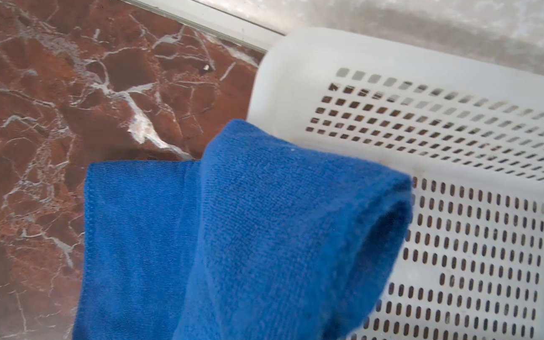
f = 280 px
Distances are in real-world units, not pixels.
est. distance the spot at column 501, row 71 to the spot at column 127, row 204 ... 0.27 meters
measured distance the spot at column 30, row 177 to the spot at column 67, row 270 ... 0.08 meters
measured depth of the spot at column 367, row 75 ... 0.19 meters
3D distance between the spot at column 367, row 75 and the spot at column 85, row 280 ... 0.26 meters
